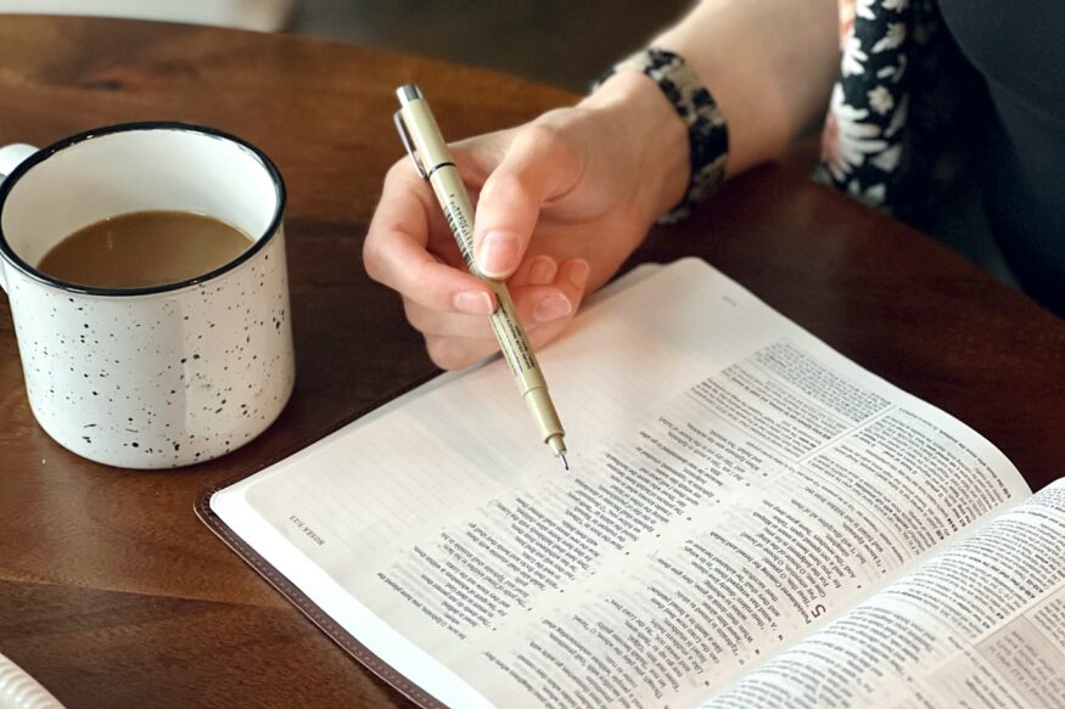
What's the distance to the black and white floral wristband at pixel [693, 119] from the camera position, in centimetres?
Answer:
74.9 centimetres
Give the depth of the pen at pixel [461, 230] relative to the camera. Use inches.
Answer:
25.9 inches
